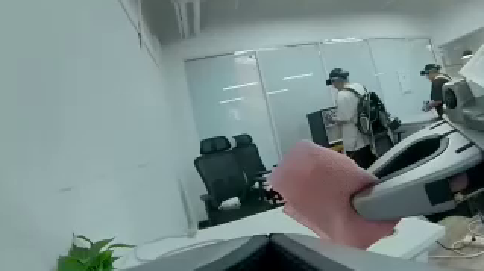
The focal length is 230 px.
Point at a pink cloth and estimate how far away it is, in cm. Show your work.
Location: (317, 179)
Opposite edges: (282, 161), (388, 234)
Apparent size = √((388 − 282)² + (234 − 161)²) = 129 px
True size ≈ 11.3 cm
Depth = focal length × true size ÷ apparent size = 230 × 11.3 ÷ 129 = 20.1 cm
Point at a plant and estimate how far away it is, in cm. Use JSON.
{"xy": [88, 261], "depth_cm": 40.0}
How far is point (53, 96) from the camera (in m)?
0.530
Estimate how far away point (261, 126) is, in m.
3.325
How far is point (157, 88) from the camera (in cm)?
221.7
